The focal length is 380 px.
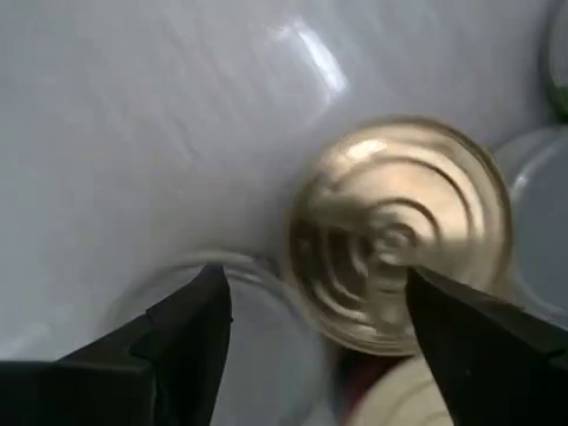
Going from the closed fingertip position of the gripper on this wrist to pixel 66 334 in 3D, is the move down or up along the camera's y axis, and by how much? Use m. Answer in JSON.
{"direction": "down", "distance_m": 0.034}

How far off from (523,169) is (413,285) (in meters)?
0.08

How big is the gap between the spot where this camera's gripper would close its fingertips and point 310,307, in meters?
0.01

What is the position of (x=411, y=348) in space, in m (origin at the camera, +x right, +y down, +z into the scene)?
(0.040, 0.042, 0.118)

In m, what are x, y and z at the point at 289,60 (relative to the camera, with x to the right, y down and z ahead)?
(0.002, -0.065, 0.165)

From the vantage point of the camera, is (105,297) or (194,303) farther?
(105,297)

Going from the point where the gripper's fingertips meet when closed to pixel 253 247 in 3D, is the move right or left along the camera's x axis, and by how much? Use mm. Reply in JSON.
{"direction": "left", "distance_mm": 25}

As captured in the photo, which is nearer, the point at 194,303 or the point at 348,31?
the point at 194,303

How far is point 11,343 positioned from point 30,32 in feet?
0.44

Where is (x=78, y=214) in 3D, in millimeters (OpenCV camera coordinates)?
(-89, 1, 165)

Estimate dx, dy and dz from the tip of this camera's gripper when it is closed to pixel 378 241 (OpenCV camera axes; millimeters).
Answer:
(18, -10, 11)

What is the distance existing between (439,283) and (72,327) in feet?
0.51

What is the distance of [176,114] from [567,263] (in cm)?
16.7

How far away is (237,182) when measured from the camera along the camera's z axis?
6.59 inches

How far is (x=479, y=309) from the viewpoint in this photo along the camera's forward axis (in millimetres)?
75

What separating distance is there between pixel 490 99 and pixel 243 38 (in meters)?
0.11

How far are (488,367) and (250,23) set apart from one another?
0.501ft

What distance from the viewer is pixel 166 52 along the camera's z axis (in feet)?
0.53

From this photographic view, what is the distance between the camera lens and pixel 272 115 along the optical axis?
166 mm

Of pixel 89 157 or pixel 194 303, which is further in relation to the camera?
pixel 89 157

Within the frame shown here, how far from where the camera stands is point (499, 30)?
0.17 m

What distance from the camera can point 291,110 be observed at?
16.6 centimetres

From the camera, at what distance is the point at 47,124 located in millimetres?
161

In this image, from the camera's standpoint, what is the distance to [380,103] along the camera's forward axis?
0.17 m

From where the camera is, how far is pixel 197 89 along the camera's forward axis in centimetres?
16.4
